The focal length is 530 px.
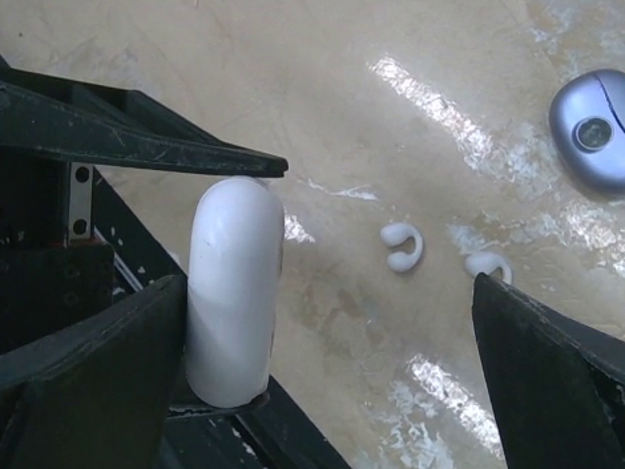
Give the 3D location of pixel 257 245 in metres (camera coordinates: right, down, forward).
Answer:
(-0.014, 0.003, 0.138)

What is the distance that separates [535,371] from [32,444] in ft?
0.289

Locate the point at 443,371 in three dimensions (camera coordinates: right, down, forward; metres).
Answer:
(0.072, 0.075, 0.284)

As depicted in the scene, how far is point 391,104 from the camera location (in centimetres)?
31.2

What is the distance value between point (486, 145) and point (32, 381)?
0.261 meters

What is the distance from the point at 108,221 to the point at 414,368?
0.801 ft

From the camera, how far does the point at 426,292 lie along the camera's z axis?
0.292 meters

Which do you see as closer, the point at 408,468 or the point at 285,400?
the point at 408,468

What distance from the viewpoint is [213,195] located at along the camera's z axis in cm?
14.2

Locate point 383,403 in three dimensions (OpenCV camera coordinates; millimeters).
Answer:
(40, 95, 295)

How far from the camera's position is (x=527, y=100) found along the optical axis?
280 millimetres

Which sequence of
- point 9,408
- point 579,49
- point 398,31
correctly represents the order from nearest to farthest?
point 9,408 < point 579,49 < point 398,31

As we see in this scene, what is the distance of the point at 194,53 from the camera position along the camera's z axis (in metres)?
0.376

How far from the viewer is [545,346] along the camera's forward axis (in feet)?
0.318

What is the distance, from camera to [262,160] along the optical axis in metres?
0.152

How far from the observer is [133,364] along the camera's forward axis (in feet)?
0.362

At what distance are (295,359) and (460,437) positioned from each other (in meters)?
0.104

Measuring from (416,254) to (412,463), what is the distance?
0.114 m

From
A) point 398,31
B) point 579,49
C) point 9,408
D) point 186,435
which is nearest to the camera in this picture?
point 9,408

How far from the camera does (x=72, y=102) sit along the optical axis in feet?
0.573

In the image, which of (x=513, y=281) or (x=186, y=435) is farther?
(x=186, y=435)

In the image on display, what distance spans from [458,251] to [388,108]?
0.314ft

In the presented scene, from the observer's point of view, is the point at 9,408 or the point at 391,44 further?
the point at 391,44
